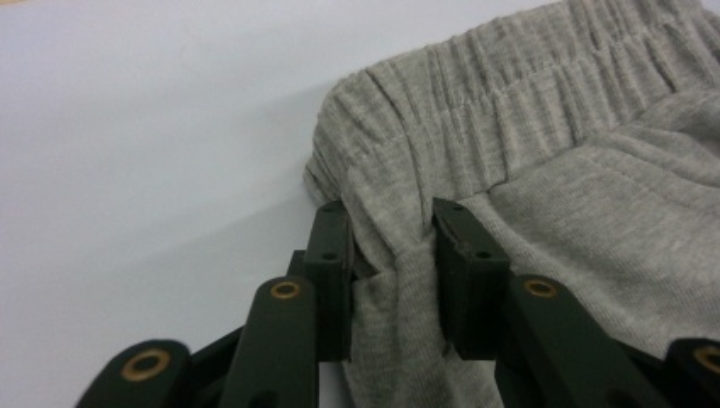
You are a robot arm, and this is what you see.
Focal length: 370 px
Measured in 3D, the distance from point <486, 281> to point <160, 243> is 9 cm.
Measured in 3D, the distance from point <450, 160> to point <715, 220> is 11 cm.
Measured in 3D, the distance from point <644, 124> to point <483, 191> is 10 cm.
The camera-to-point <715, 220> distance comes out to 14 cm.
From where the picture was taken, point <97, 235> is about 11 cm away.
